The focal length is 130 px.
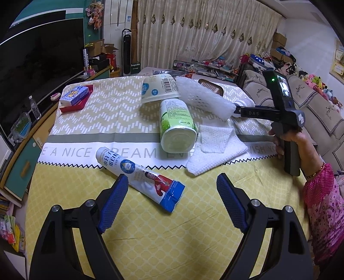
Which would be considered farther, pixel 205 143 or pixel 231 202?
pixel 205 143

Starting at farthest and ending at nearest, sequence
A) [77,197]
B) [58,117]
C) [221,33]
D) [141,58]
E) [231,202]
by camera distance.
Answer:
[141,58], [221,33], [58,117], [77,197], [231,202]

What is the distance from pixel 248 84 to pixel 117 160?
2.266 m

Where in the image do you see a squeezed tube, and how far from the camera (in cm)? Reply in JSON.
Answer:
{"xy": [139, 176], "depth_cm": 15.5}

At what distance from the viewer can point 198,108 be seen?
0.317m

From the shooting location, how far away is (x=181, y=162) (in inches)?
8.06

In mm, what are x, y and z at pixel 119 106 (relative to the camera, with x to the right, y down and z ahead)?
(-120, -83, 287)

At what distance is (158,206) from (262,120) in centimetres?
37.7

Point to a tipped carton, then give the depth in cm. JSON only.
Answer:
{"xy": [177, 125], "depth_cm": 17.5}

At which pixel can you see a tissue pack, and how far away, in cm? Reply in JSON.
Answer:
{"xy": [74, 95], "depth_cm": 25.8}

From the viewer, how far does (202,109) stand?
1.002 feet

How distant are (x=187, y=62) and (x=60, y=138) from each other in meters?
2.635

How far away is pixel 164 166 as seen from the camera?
196 millimetres

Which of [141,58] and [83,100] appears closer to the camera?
[83,100]

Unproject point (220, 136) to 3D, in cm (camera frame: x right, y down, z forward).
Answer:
(9.2, -1.0, 23.2)

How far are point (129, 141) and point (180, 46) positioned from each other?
2825 mm

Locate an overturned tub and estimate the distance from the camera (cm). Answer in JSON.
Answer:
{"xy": [160, 89], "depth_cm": 23.5}

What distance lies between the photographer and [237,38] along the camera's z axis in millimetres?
1805

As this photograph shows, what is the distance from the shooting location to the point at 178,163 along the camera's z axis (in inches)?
7.98

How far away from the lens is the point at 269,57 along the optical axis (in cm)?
168.6

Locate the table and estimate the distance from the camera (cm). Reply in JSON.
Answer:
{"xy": [150, 232], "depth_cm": 12.8}

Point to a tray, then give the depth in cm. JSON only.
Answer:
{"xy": [71, 107], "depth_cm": 24.9}

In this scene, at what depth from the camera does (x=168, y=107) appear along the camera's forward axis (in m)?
0.209
